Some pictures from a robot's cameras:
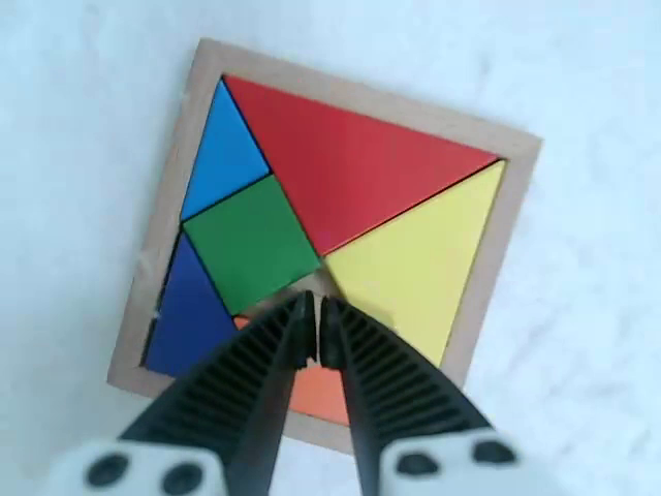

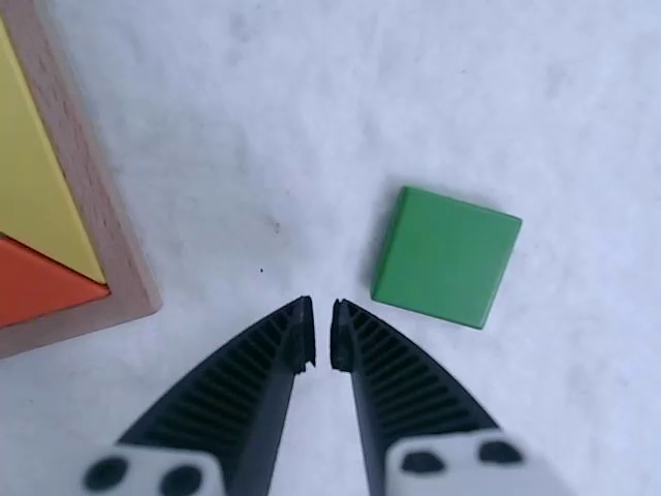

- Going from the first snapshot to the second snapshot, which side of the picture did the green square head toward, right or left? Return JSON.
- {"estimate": "right"}
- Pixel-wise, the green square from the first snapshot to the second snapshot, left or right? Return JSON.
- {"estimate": "right"}
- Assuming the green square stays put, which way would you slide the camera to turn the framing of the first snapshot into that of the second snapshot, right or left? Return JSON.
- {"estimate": "left"}
